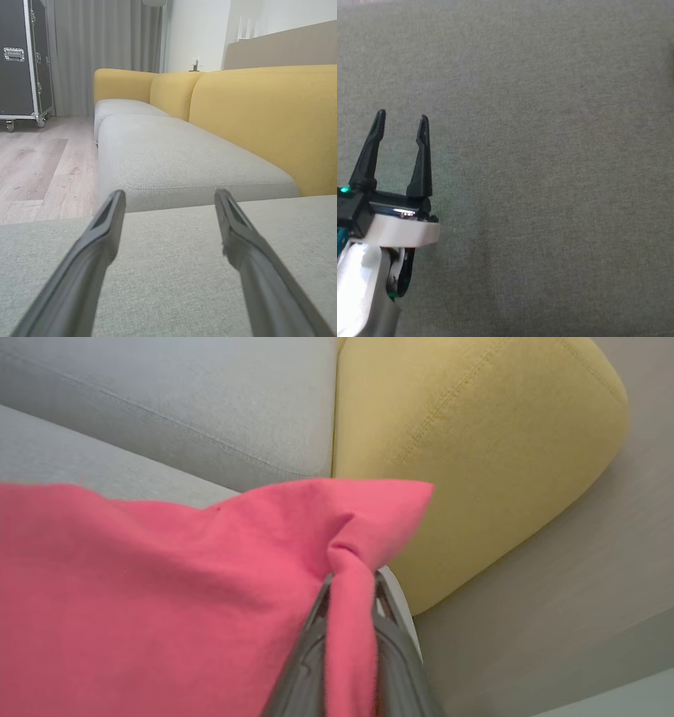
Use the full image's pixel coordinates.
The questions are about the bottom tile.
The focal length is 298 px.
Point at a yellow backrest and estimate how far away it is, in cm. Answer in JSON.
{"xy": [465, 435], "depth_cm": 36.4}
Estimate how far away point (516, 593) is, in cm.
51.0
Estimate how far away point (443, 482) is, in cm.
40.4
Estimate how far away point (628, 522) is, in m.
0.404
